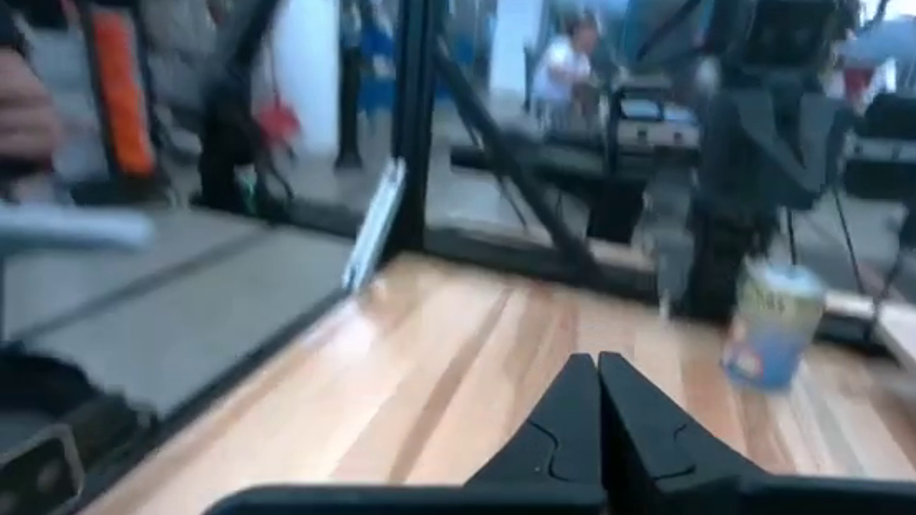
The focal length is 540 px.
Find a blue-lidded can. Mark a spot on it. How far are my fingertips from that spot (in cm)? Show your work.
Where the fingertips would meet: pixel (586, 381), depth ≈ 10.9 cm
Blue-lidded can: pixel (781, 308), depth ≈ 45.3 cm
Ahead = object depth − fingertip depth = 45.3 − 10.9 = 34.4 cm
Right of the fingertips ≈ 19.8 cm
Down from the fingertips ≈ -0.2 cm
Total distance = √(ahead² + right² + down²) = √(34.4² + 19.8² + (-0.2)²) = 39.7 cm
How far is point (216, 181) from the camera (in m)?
0.71
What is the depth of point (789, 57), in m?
0.31
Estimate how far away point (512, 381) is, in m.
0.44
